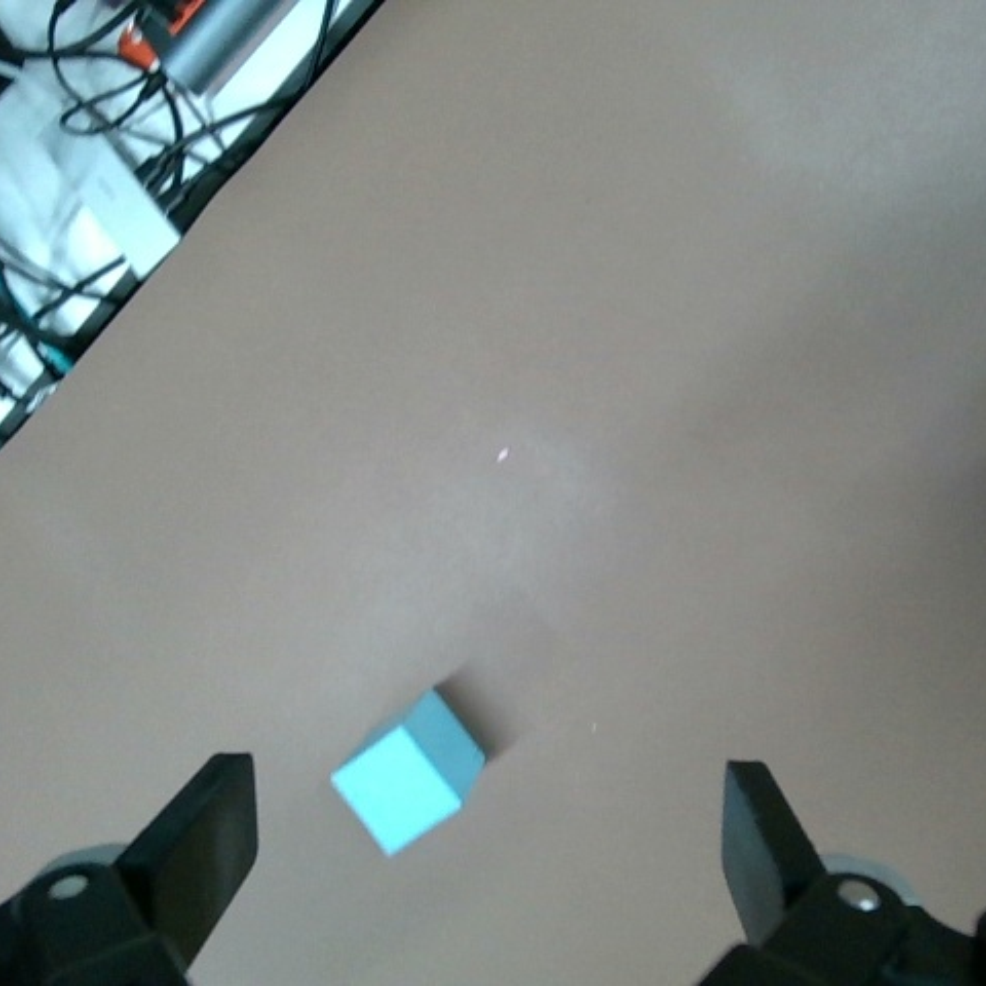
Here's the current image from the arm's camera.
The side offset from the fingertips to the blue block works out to 6.7 centimetres to the left.
